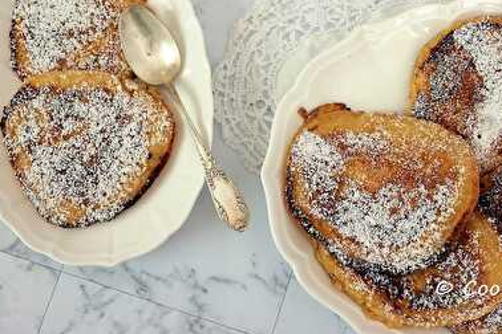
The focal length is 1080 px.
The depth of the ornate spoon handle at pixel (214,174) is 60.4 centimeters.
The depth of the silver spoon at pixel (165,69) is 61.2 centimeters.
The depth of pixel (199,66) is 61.2 centimeters.
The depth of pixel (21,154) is 61.7 centimeters.
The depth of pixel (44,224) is 62.0 centimeters.
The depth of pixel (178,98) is 61.6 centimeters.
